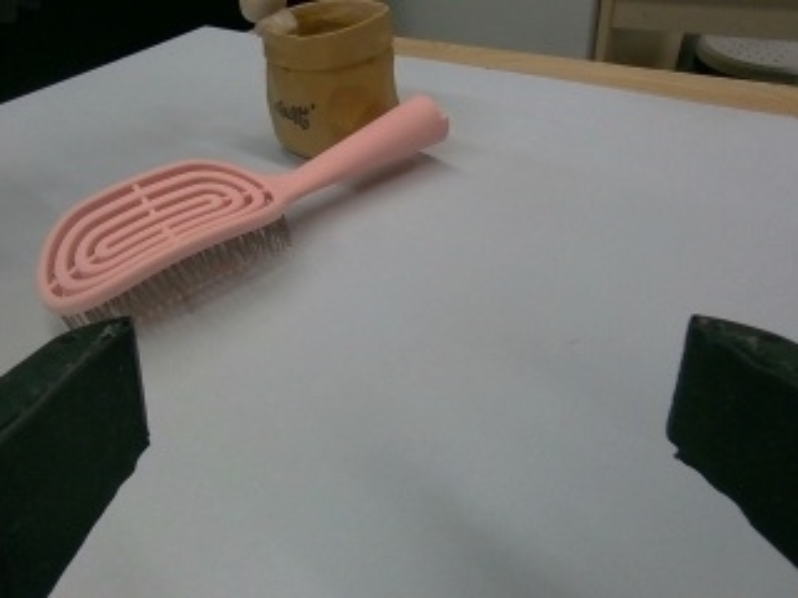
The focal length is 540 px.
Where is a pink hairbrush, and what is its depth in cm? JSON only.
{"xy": [185, 220], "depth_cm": 24.5}
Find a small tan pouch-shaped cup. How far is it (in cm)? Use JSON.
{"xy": [332, 88], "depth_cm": 29.8}
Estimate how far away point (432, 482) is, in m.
0.17
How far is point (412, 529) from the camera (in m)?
0.16
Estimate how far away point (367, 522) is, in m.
0.16
